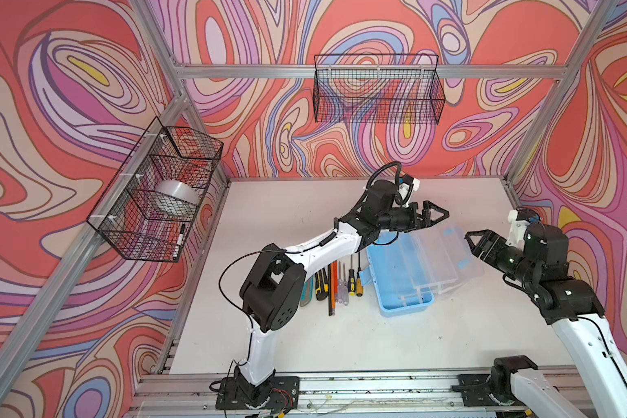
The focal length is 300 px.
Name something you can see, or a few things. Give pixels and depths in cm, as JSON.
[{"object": "grey tape roll", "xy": [172, 198], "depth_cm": 70.7}]
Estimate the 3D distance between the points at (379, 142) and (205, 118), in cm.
63.3
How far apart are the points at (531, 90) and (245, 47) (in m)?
0.926
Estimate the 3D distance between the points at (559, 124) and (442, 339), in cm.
80.0
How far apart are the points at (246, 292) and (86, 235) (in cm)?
37.2
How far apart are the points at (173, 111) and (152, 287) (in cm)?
51.4
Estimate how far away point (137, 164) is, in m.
0.739
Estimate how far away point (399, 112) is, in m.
1.058
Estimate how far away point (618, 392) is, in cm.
41.3
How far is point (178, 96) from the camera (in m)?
0.948
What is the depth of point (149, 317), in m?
0.814
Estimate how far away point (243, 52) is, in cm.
89.9
